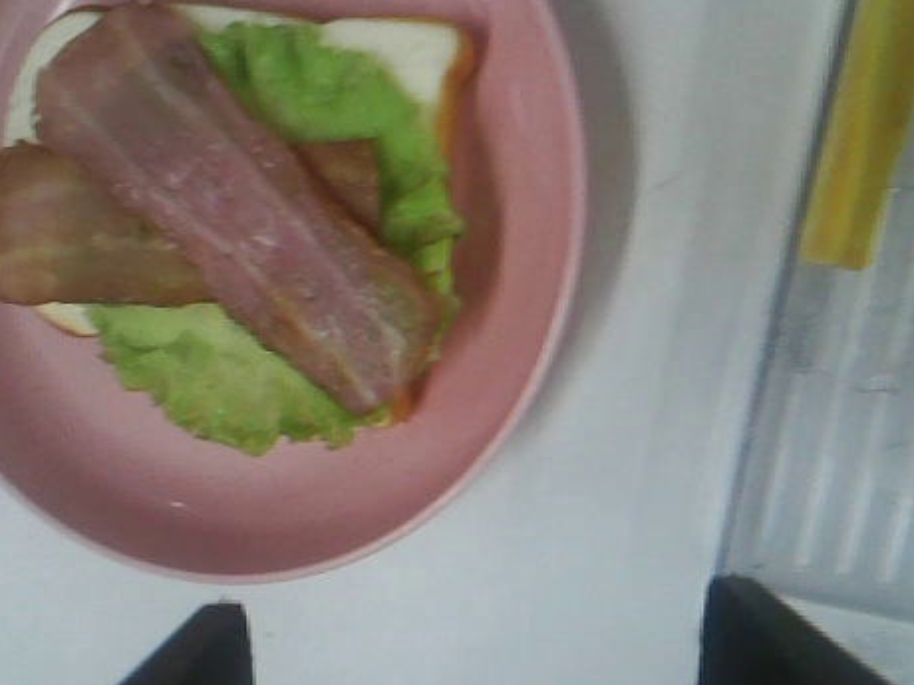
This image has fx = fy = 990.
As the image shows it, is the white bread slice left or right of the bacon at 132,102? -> right
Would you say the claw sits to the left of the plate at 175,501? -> nope
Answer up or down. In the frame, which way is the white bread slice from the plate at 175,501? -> up
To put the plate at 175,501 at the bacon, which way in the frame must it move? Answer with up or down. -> up
